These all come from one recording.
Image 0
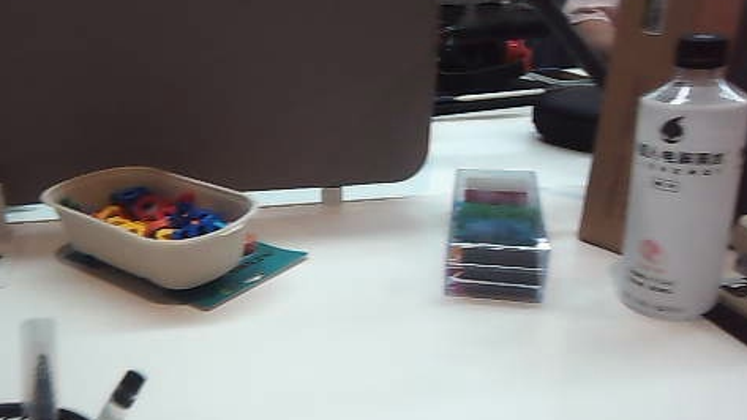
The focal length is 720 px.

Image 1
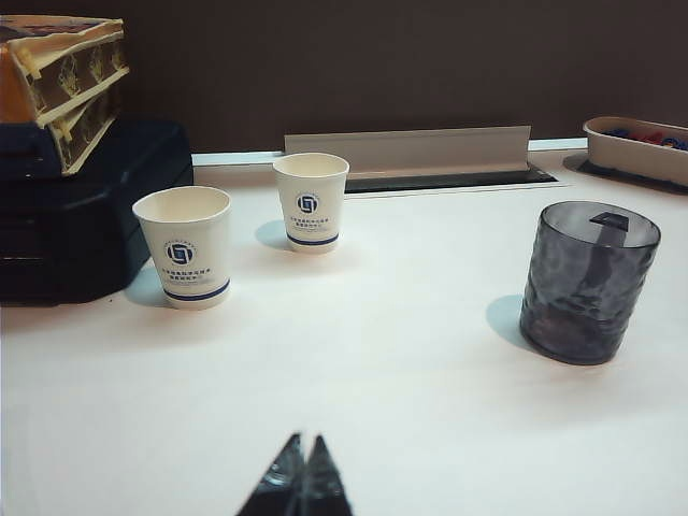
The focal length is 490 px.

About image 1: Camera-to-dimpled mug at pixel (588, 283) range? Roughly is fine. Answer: I'd say 33 cm.
